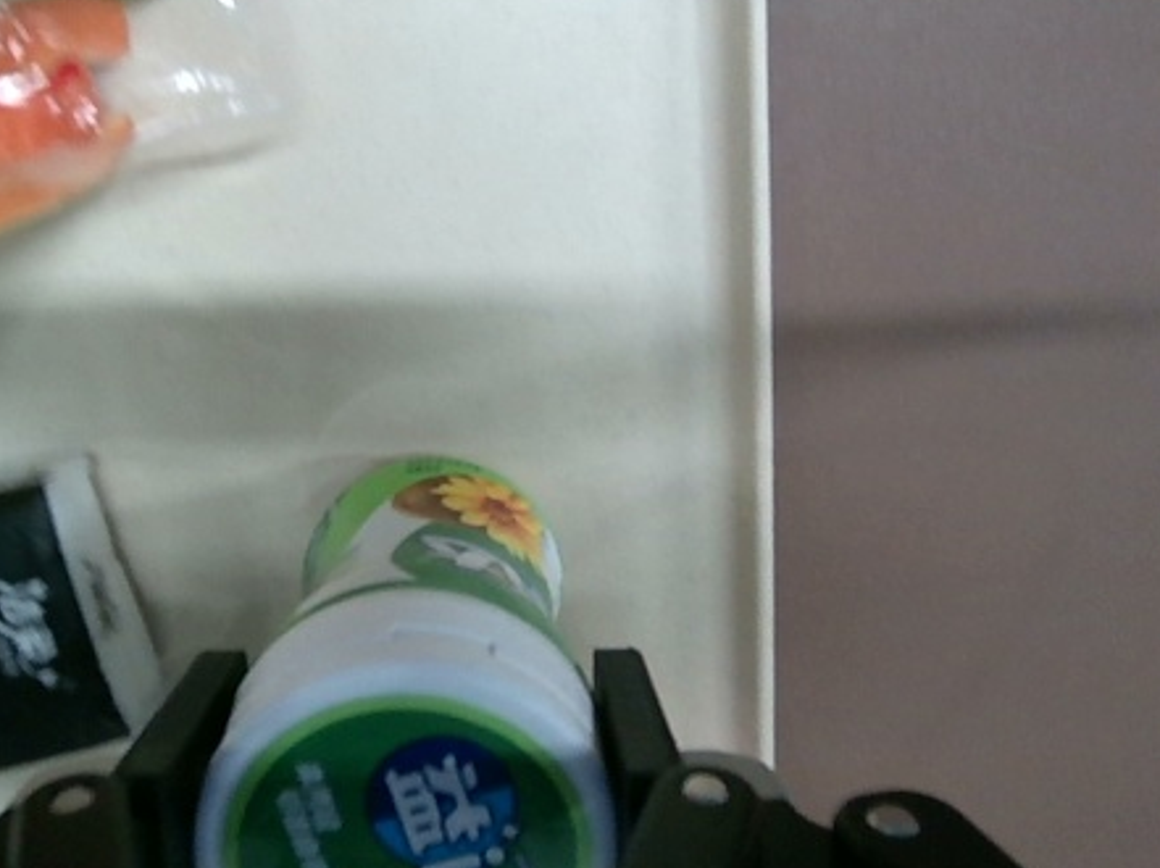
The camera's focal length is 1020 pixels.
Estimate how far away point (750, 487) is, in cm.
21.6
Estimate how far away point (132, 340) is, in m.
0.206
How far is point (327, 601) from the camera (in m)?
0.141
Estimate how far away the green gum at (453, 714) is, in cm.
12.4
